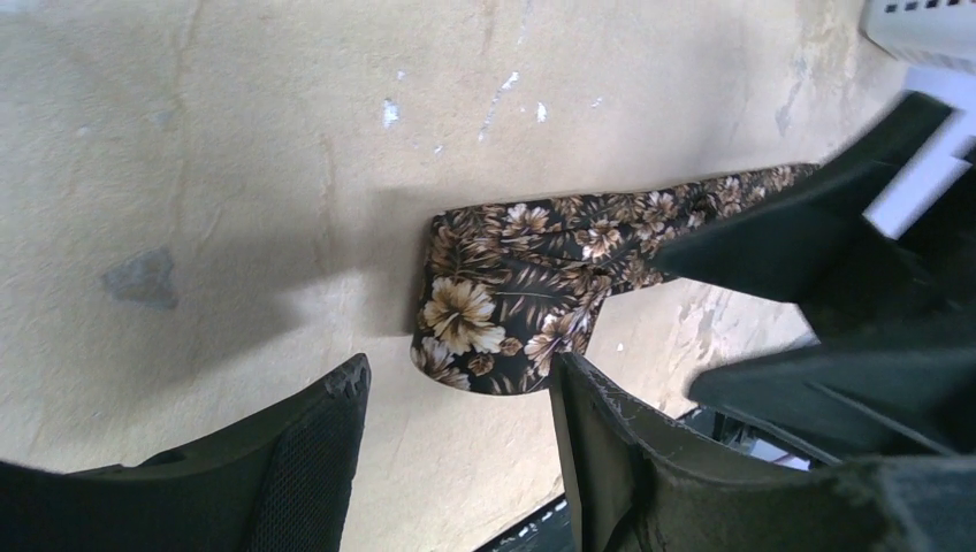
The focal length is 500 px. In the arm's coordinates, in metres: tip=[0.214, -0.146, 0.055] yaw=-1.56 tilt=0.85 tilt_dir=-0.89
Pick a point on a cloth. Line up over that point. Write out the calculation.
Cloth: at (540, 296)
Where the gripper would land: (419, 334)
Error right in the picture ≈ 0.033 m
Error up in the picture ≈ 0.013 m
Picture right, in the arm's axes = (cos(yaw), sin(yaw)) = (cos(-1.56), sin(-1.56)) = (0.011, -1.000)
Picture up, in the arm's axes = (-sin(yaw), cos(yaw)) = (1.000, 0.011)
Move = error right × picture right + error up × picture up = 0.033 × (0.011, -1.000) + 0.013 × (1.000, 0.011) = (0.013, -0.033) m
Goal = tip + move = (0.214, -0.146) + (0.013, -0.033) = (0.227, -0.179) m
Length of the move = √(0.013² + (-0.033)²) = 0.035 m
Lined up before the move (within 0.02 m)? 0.035 ≥ 0.02, so no
